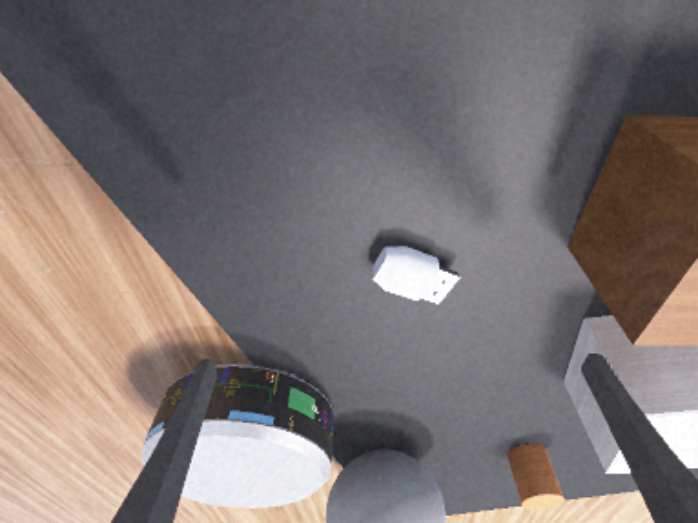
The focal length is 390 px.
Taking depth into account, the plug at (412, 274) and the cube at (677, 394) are 9.8 centimetres apart.
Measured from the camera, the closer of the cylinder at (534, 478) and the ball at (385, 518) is the ball.
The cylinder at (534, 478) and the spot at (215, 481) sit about 17.0 centimetres from each other.
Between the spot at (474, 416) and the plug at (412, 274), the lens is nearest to the plug at (412, 274).
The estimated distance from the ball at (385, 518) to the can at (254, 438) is 8.2 centimetres.
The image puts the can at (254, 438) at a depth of 15.2 centimetres.
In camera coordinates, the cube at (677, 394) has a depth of 12.5 centimetres.
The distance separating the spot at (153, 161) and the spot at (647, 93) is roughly 13.8 centimetres.
